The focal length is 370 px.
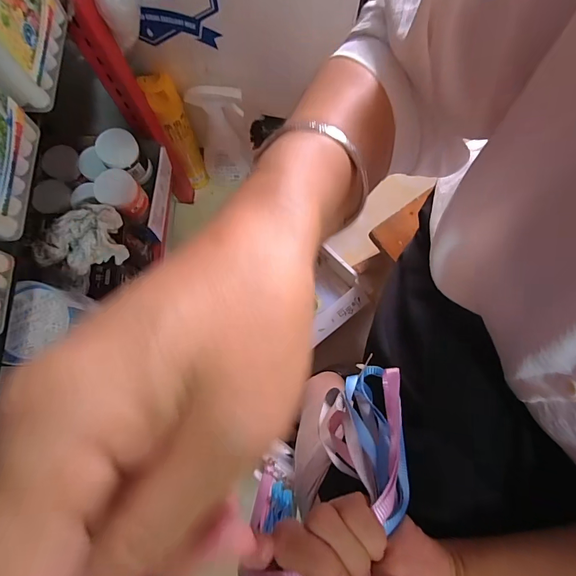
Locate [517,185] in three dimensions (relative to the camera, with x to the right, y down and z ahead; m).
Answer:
(0.129, -0.058, 0.209)

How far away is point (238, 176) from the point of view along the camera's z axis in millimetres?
739

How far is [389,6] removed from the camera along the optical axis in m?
0.204

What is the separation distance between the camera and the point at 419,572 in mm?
207

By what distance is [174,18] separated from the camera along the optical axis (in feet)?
1.539

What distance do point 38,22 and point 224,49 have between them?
25.9cm

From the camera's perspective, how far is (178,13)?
1.505 feet

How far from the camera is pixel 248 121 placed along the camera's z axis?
607 millimetres

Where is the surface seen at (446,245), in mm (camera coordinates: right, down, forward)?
(122, -32, 285)

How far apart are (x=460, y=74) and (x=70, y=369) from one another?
20.8 centimetres

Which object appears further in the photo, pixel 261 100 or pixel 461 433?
pixel 261 100

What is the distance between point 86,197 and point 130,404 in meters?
0.593

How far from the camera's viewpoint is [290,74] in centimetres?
53.8

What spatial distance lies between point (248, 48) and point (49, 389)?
0.553m

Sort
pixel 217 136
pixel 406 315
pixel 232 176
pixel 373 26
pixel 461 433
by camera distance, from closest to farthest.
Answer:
pixel 373 26
pixel 461 433
pixel 406 315
pixel 217 136
pixel 232 176

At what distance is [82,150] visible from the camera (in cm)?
58.0

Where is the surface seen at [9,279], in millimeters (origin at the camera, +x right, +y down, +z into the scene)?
(-220, -7, 294)

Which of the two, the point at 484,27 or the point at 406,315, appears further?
the point at 406,315

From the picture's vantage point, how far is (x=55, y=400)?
0.070 meters

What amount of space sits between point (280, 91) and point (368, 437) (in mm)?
498

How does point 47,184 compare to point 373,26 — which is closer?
point 373,26

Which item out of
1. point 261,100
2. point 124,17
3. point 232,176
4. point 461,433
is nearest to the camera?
point 461,433

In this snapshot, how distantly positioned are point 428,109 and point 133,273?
42.7 cm
